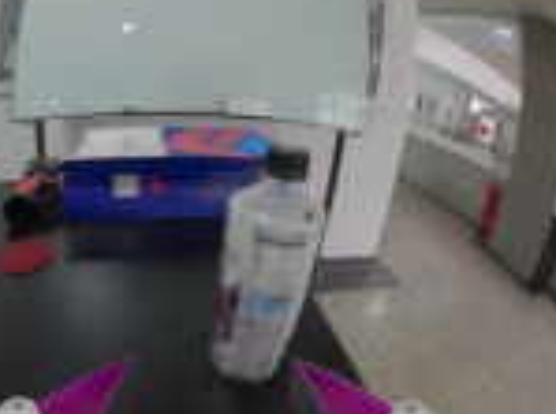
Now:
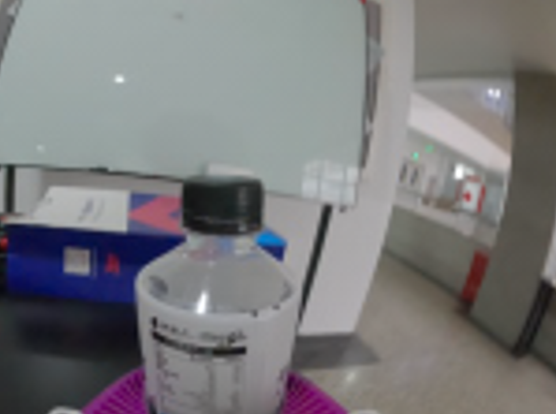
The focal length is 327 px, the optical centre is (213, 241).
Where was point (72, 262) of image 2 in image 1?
[121, 187]
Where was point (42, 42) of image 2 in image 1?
[57, 6]
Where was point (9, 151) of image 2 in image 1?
[37, 106]
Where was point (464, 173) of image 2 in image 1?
[480, 107]
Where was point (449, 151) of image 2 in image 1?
[464, 84]
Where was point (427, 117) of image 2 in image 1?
[438, 50]
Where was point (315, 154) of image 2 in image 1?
[325, 85]
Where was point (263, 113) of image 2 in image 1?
[273, 50]
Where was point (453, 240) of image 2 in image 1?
[469, 171]
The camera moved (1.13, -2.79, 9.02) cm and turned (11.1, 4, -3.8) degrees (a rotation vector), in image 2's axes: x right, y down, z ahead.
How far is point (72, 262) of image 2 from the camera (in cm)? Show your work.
Match in image 1: (121, 187)
Lens distortion: too large to triangulate
Depth by eye ≈ 42.2 cm
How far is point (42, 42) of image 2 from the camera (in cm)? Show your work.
Match in image 1: (57, 6)
Lens distortion: too large to triangulate
Depth by eye ≈ 74.2 cm
